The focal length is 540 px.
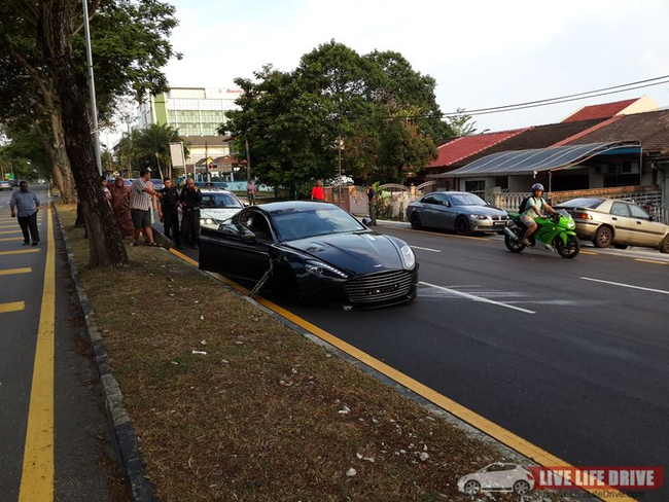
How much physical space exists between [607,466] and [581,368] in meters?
1.77

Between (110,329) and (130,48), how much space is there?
20093mm

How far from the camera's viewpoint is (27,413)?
4.41 meters

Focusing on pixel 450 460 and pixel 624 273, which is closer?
pixel 450 460

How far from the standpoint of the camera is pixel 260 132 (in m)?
40.1

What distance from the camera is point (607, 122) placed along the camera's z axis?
98.0 ft

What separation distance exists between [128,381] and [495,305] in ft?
16.3

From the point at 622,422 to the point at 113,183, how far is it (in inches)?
530

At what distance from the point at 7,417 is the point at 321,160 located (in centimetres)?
3455

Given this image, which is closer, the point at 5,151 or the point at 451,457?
the point at 451,457

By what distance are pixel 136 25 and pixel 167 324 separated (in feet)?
70.5

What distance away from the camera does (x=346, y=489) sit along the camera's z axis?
2.87m

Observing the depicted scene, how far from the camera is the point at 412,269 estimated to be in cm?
730

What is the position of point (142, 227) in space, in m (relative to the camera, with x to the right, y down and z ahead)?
(-4.87, -0.59, 13.61)

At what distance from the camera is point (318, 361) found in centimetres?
489

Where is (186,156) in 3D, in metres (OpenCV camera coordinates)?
(-20.20, -12.88, 73.38)

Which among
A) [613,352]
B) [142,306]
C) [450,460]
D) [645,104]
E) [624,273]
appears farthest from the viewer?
[645,104]

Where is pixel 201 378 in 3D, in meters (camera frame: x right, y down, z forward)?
(-1.13, 1.07, 4.54)

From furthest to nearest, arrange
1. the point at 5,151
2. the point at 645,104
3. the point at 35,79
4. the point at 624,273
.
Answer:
1. the point at 5,151
2. the point at 645,104
3. the point at 35,79
4. the point at 624,273

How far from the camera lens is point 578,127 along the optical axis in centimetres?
3138

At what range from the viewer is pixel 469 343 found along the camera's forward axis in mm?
5762

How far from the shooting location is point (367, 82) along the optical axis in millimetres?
40969

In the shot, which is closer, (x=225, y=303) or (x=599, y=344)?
(x=599, y=344)
